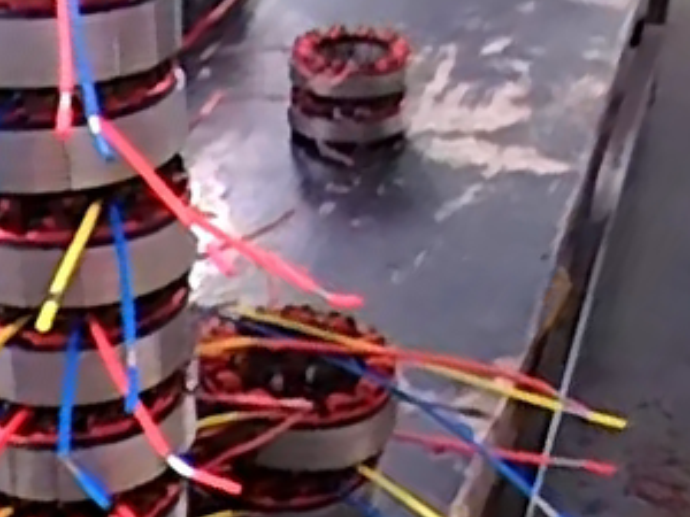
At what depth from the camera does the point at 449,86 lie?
1.027 m

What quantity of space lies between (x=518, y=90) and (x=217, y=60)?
9.15 inches

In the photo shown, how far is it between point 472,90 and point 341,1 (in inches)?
10.18

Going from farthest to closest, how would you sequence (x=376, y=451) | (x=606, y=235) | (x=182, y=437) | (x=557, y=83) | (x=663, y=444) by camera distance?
(x=606, y=235)
(x=663, y=444)
(x=557, y=83)
(x=376, y=451)
(x=182, y=437)

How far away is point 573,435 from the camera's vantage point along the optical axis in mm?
1452

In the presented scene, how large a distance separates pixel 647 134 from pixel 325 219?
1.008 meters

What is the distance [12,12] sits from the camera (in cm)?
38.6

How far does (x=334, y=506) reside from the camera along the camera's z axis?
55.1 cm

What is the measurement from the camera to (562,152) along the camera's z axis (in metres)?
0.921

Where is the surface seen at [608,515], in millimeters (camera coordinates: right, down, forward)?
(267, 261, 1378)

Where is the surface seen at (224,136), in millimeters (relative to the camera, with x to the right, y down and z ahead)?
(-86, -87, 952)

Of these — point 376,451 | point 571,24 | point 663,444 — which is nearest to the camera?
point 376,451

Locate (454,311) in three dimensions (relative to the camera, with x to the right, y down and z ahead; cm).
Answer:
(6.1, 3.0, 75.5)

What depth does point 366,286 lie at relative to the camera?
0.777m

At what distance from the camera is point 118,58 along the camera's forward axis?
0.407m

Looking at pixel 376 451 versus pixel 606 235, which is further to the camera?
pixel 606 235

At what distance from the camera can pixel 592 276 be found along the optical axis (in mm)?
1627

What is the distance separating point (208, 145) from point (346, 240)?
182 millimetres

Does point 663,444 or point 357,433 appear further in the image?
point 663,444

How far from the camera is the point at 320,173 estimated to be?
0.896 meters

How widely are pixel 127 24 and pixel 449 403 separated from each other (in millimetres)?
318

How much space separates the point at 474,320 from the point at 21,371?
1.147ft

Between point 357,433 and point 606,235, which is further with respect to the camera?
point 606,235
